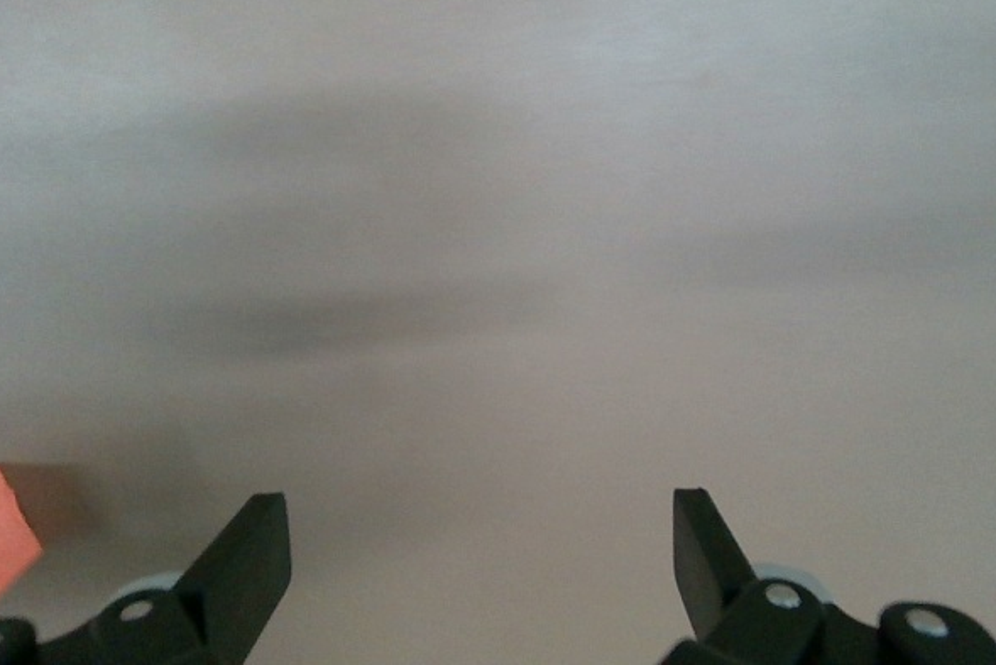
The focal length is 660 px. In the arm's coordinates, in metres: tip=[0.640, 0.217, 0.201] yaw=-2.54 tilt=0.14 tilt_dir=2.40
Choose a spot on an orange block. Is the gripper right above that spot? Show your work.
Orange block: at (7, 538)
Where the gripper would land: (489, 273)
Error right in the image ~ -0.289 m
Error up in the image ~ -0.153 m
Image right, in the arm's axes = (cos(yaw), sin(yaw)) = (cos(-2.54), sin(-2.54)) = (-0.824, -0.566)
Image up, in the arm's axes = (-sin(yaw), cos(yaw)) = (0.566, -0.824)
Move = error right * image right + error up * image up = -0.289 * (-0.824, -0.566) + (-0.153) * (0.566, -0.824) = (0.152, 0.290) m
Target = tip + move = (0.640, 0.217) + (0.152, 0.290) = (0.792, 0.507) m
Distance to move = sqrt(0.152**2 + 0.290**2) = 0.327 m
Lined up (within 0.02 m)? 0.327 >= 0.02, so no
